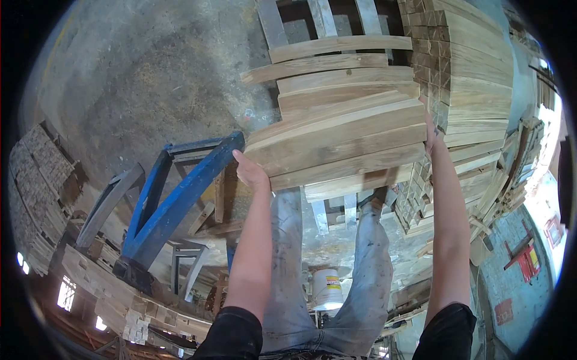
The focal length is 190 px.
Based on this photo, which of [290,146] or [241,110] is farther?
[241,110]

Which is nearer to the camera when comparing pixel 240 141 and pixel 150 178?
pixel 150 178

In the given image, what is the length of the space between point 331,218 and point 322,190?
0.364 meters

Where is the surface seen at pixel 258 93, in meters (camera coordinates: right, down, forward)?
(-0.123, -0.344, 0.642)

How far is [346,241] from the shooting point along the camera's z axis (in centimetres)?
129.2

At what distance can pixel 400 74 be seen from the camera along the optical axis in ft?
1.429

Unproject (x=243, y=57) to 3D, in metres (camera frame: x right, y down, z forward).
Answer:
(-0.172, -0.459, 0.545)

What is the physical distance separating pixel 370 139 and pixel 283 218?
0.393 meters

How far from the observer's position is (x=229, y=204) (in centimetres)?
104.8

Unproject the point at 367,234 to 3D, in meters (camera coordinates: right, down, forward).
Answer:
(0.289, 0.195, 0.643)

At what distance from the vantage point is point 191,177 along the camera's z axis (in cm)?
51.6

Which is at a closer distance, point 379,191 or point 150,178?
point 150,178

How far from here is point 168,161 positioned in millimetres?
708

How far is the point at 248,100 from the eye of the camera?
66.1cm

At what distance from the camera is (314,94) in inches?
18.78

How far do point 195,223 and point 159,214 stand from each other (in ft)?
2.652

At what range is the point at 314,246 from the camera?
4.395ft

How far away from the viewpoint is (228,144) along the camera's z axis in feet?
2.180

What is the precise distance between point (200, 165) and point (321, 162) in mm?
389

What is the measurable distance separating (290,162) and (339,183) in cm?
30.0

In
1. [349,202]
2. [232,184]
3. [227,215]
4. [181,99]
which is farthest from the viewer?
[227,215]

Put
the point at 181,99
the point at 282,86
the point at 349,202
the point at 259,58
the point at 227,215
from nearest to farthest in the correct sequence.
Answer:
the point at 282,86, the point at 259,58, the point at 181,99, the point at 349,202, the point at 227,215

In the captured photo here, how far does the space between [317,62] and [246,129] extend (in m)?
0.422
